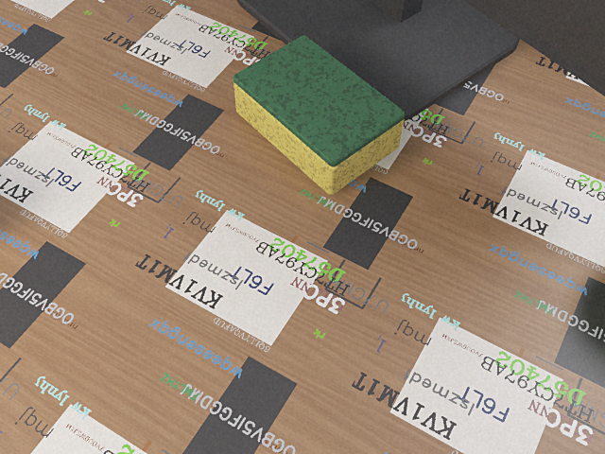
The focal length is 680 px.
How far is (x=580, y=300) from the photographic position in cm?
45.2

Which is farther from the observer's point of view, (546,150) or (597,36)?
(546,150)

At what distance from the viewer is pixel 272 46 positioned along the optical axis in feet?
1.926

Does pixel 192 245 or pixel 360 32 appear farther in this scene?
pixel 360 32

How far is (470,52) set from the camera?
1.877 ft

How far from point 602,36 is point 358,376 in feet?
0.864

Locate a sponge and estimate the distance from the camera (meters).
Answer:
(318,113), 0.491 meters

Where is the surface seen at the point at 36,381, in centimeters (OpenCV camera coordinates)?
(-16.3, 9.4, 41.4)

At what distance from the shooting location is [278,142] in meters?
0.512

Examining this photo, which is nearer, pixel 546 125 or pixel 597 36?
pixel 597 36

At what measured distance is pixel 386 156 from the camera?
51.6 cm

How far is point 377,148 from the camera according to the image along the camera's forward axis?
1.631 ft

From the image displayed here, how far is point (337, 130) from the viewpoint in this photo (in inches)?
18.95

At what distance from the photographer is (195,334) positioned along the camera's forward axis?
434 millimetres

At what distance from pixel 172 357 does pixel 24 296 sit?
0.111 meters

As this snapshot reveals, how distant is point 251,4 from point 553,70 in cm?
26.8

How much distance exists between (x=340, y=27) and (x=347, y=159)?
167mm

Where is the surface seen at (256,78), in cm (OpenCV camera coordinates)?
(-3.4, -11.1, 50.9)
